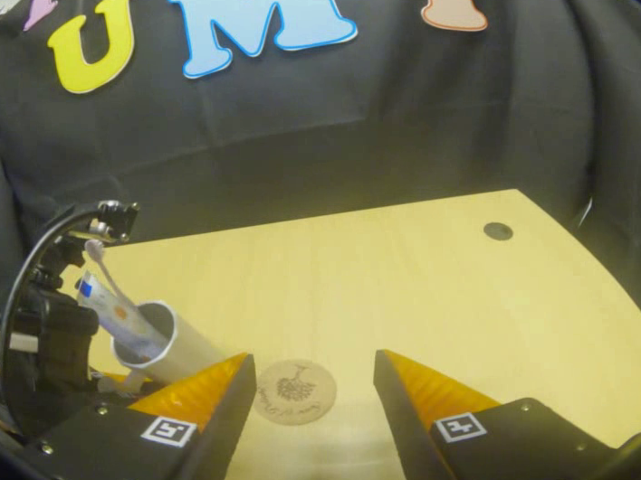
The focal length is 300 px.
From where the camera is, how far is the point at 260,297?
406 millimetres

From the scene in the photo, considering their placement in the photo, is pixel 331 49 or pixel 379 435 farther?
pixel 331 49

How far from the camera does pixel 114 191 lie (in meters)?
0.61

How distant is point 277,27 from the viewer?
0.40 m

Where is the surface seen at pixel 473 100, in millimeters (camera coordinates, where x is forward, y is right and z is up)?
(461, 309, 314)

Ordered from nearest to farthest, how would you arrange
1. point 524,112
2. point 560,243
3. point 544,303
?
point 544,303 < point 560,243 < point 524,112

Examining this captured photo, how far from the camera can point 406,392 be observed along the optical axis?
0.10 metres

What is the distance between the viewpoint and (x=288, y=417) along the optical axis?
0.24m

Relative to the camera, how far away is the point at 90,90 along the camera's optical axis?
444mm

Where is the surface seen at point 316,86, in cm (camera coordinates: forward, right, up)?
(47.3, -0.6, 32.6)

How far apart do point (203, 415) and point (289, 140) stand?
55.1 centimetres

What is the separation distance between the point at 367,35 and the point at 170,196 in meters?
0.59

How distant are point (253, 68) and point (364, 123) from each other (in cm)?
25.1

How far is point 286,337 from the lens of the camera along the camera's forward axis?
336 millimetres

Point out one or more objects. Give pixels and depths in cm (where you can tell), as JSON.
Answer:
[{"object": "coaster", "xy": [294, 390], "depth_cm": 26.7}, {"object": "cup", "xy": [172, 346]}, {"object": "toothbrush", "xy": [99, 257]}, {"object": "tube", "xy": [109, 305]}]

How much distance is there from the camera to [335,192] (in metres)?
0.61

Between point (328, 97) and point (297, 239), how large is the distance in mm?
311

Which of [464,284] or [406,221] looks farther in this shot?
[406,221]
